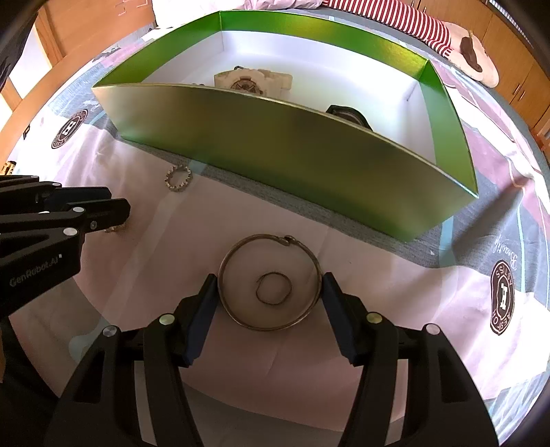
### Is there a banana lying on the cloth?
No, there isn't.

### Along the viewing direction, how far away is the green box located at (292, 151)? Roughly is fine. Answer in a sentence.
The green box located at (292, 151) is at a depth of 0.10 metres.

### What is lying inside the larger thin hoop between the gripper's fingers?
A smaller ring

### Please report the distance between the lens and the cream watch located at (252, 82). Roughly is fine. Answer in a sentence.
The camera is separated from the cream watch located at (252, 82) by 0.14 metres.

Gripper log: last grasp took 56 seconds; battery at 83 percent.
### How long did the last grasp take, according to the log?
The last grasp took 56 seconds.

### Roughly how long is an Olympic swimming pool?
50 metres

### The green box located at (292, 151) to the cream watch located at (252, 82), how far? Roughly is fine. Reply in plain English.
Straight-line distance, the green box located at (292, 151) to the cream watch located at (252, 82): 0.09 metres.

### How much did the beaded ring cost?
Can't tell from the photo.

